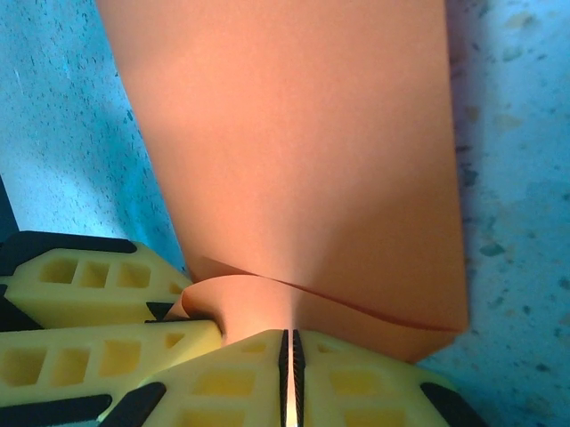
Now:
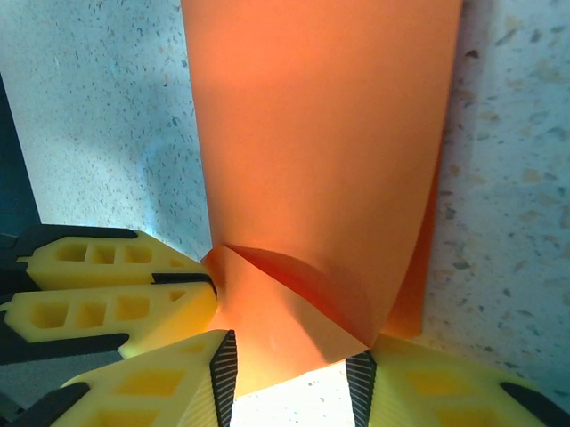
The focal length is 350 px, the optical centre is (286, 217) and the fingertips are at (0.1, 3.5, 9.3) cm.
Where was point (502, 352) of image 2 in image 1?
[565, 372]
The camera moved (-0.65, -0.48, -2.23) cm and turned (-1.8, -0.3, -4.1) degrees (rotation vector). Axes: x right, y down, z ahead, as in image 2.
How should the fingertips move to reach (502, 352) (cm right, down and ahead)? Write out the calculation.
In image 1: (565, 372)
Lens distortion: small
Corrected for the turn = (565, 372) rotated by (1.8, 0.3, 4.1) degrees = (553, 379)
Parallax in x = 553 - 502 = 51 px
Pixels from centre = 553 - 286 = 267 px
Depth = (focal length * move right - pixels from centre * move ahead) / parallax = (350 * (-0.65) - 267 * (-2.23)) / 51 = (-227.5 - (-595.41)) / 51 = 367.91 / 51 = 7.2 cm
Right of the camera = (x - centre x) * depth / focal length = (502 - 286) * 7.2 / 350 = 4.4 cm
Down from the camera = (y - centre y) * depth / focal length = (352 - 217) * 7.2 / 350 = 2.8 cm
Offset = (right, down, depth) - fingertips = (4.4, 2.8, 7.2) - (0.1, 3.5, 9.3) = (4.3, -0.7, -2.1) cm
Would closing now pinch that exact spot? maybe
